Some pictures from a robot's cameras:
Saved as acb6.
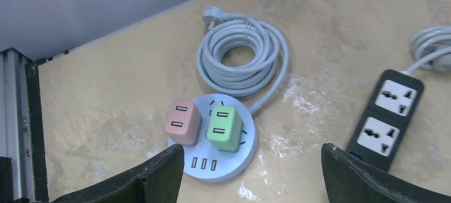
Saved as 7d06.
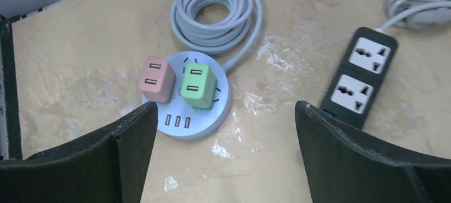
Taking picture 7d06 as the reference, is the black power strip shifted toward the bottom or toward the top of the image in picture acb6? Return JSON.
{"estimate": "toward the bottom"}
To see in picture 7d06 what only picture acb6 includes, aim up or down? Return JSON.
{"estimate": "up"}
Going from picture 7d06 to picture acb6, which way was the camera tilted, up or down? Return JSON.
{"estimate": "up"}
